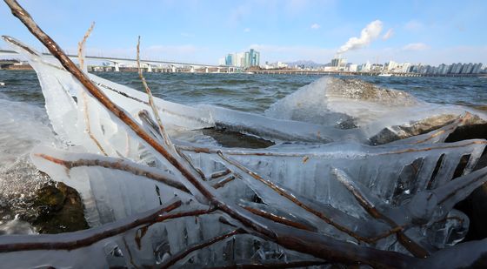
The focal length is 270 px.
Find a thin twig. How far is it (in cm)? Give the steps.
Pixel: (117, 167)
Edge pixels: (36, 153), (189, 191)
Size in pixels = sqrt((189 - 36)^2 + (191 - 153)^2) = 158 px
Real size: about 35.7 cm
Distance from the camera = focal length * real size / size in pixels = 270 * 35.7 / 158 = 61.0 cm
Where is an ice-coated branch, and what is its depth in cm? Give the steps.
Pixel: (304, 204)
Edge pixels: (217, 153), (376, 240)
Size in pixels = sqrt((376 - 217)^2 + (240 - 153)^2) = 181 px
Real size: about 42.7 cm
Distance from the camera = focal length * real size / size in pixels = 270 * 42.7 / 181 = 63.7 cm
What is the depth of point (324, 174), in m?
0.834
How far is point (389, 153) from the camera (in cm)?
85.8
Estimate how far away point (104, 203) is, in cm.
73.2
